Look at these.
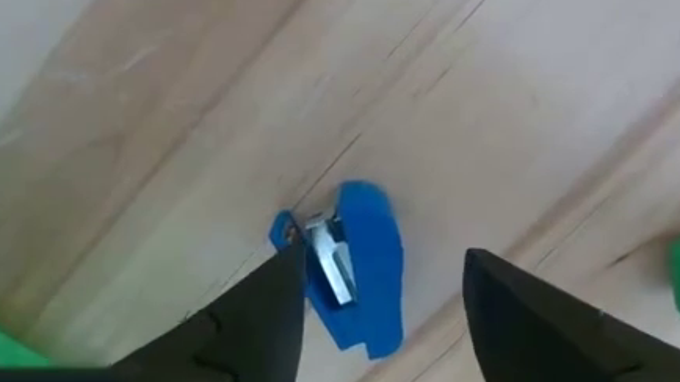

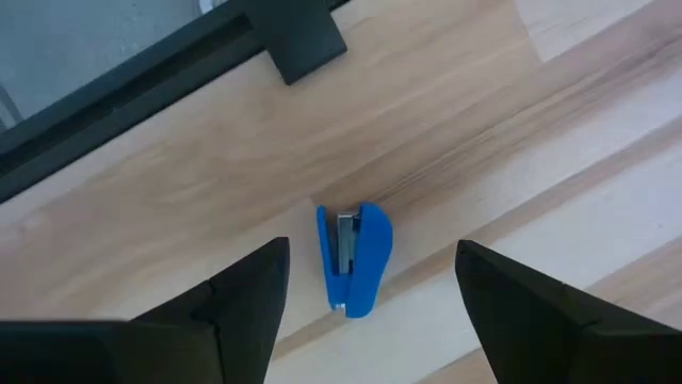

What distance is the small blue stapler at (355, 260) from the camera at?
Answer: 4.6 inches
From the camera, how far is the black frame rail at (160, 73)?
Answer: 4.7 inches
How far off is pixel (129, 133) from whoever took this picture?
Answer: 4.7 inches
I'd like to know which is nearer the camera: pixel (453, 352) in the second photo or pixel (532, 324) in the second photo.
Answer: pixel (532, 324) in the second photo
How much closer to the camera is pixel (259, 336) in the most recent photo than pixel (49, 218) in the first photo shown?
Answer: 1.6 inches
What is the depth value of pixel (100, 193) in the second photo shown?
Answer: 4.8 inches
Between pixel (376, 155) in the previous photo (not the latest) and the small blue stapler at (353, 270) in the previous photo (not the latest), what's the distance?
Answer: 1.1 inches
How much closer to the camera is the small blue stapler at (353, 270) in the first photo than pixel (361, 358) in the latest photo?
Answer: 0.8 inches
